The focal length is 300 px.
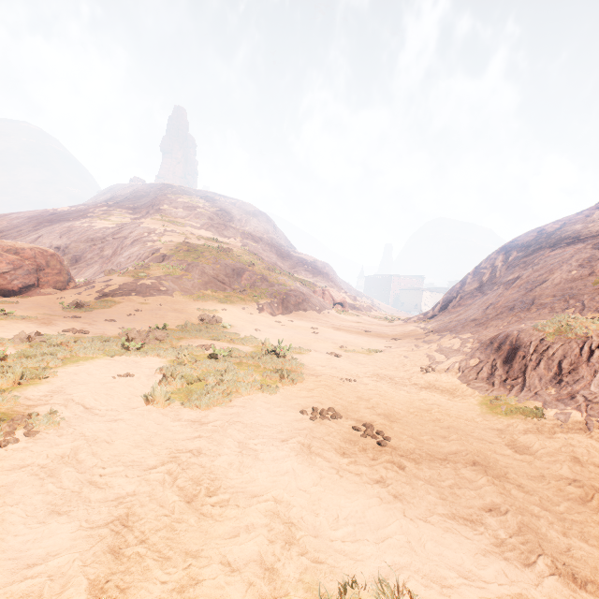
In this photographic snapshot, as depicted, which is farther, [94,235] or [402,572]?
[94,235]

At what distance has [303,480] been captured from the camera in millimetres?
3863

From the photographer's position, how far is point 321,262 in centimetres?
6531

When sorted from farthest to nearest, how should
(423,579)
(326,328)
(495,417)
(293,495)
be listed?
(326,328) > (495,417) > (293,495) > (423,579)

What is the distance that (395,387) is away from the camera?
8648 mm

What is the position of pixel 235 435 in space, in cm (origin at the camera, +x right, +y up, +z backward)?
(-103, -219, -482)

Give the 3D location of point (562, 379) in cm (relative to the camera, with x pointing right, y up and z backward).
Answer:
(636, -193, -723)

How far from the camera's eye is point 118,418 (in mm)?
4953

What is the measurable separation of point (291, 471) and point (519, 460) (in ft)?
13.0

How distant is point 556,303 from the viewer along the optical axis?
37.8 ft

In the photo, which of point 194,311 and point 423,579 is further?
point 194,311

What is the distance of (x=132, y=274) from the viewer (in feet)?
73.9

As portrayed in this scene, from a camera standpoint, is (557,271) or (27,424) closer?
(27,424)

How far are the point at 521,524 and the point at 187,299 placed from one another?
851 inches

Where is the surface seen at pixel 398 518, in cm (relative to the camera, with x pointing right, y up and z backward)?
(111, -247, -338)

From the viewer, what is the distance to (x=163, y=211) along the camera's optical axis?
5397cm

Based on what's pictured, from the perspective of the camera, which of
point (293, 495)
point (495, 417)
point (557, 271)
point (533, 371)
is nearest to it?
point (293, 495)

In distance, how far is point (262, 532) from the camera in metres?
2.97

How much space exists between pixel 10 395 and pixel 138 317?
1113 cm

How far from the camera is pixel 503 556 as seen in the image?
9.96 feet

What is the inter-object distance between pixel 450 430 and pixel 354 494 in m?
3.30

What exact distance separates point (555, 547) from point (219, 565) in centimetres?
353

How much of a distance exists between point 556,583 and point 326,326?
20963mm
